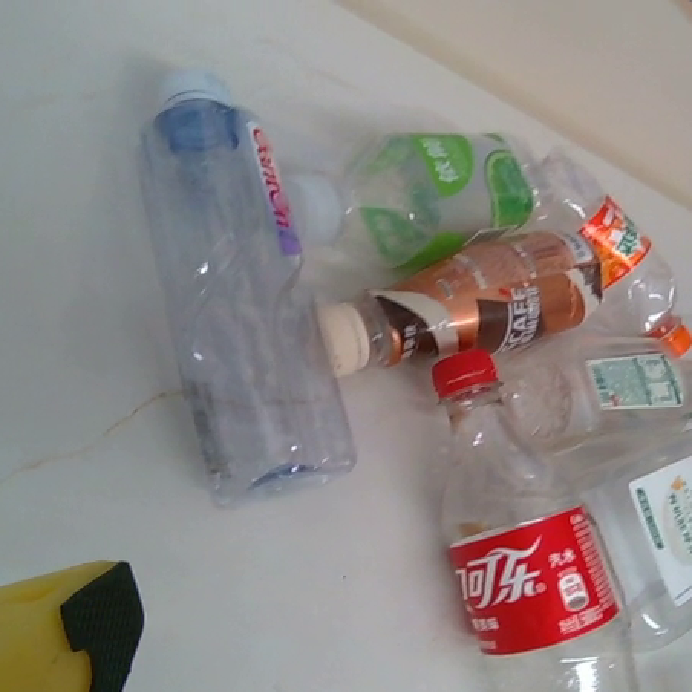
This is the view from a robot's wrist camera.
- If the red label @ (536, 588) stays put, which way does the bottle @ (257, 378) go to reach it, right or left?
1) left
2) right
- 2
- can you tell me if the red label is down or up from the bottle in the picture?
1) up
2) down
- 2
